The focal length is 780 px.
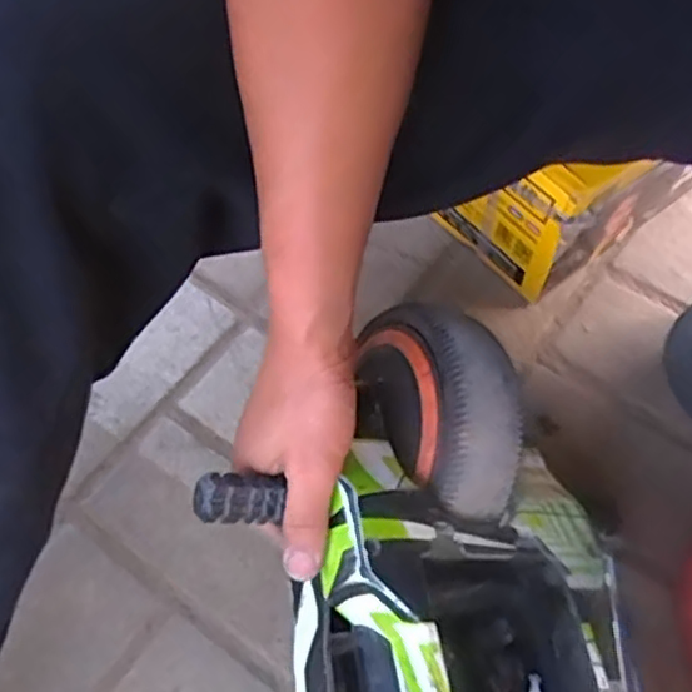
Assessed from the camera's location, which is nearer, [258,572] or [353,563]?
[353,563]

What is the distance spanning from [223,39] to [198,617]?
13.39 inches

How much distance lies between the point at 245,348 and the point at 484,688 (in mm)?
292

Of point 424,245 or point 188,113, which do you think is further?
point 424,245

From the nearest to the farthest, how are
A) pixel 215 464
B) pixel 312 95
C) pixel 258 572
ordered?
pixel 312 95 → pixel 258 572 → pixel 215 464

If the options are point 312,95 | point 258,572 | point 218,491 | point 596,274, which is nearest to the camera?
point 312,95

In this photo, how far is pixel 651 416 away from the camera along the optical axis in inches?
22.50

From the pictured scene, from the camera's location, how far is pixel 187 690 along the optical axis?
46.5 centimetres

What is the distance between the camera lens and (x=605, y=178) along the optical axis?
1.670 ft

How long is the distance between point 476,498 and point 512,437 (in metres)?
0.037

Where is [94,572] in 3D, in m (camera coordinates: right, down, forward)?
(-0.166, 0.149, 0.497)

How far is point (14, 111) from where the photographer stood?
12.70 inches

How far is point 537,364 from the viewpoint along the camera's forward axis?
0.582 metres

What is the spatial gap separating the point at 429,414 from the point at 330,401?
0.197ft

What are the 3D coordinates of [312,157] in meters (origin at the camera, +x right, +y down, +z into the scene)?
(-0.015, -0.083, 0.346)

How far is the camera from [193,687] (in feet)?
1.527

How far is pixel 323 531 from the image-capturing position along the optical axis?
379 millimetres

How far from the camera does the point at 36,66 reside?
32.6cm

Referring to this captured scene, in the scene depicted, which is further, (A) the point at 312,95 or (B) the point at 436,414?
(B) the point at 436,414

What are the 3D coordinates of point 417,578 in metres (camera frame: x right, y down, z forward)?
(0.033, 0.110, 0.365)

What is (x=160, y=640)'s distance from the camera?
18.81 inches

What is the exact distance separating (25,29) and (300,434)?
21.7 cm

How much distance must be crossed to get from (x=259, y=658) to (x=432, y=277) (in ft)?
1.038
